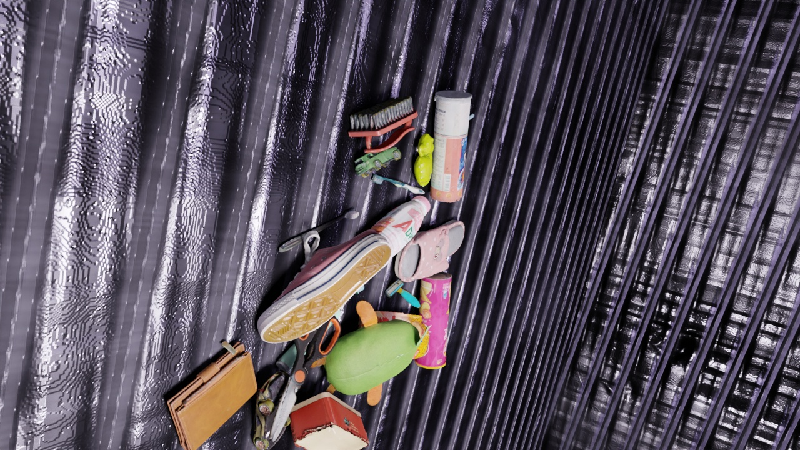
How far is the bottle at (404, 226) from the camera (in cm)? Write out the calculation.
Opposite edges: (383, 238), (429, 201)
True size across the view: about 11.0 cm
Size in pixels = sqrt((429 - 383)^2 + (238 - 201)^2) = 59 px
Focal length: about 570 px
Distance = focal length * true size / size in pixels = 570 * 11.0 / 59 = 106.3 cm
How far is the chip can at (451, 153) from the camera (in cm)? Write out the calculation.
Opposite edges: (454, 90), (448, 203)
True size across the view: about 22.6 cm
Size in pixels = sqrt((454 - 448)^2 + (203 - 90)^2) = 113 px
Distance = focal length * true size / size in pixels = 570 * 22.6 / 113 = 114.0 cm
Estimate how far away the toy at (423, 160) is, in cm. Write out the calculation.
Opposite edges: (426, 133), (422, 186)
True size across the view: about 10.5 cm
Size in pixels = sqrt((426 - 422)^2 + (186 - 133)^2) = 53 px
Distance = focal length * true size / size in pixels = 570 * 10.5 / 53 = 112.9 cm
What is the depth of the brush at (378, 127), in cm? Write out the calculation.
Opposite edges: (350, 136), (417, 111)
True size across the view: about 11.9 cm
Size in pixels = sqrt((417 - 350)^2 + (136 - 111)^2) = 72 px
Distance = focal length * true size / size in pixels = 570 * 11.9 / 72 = 94.2 cm
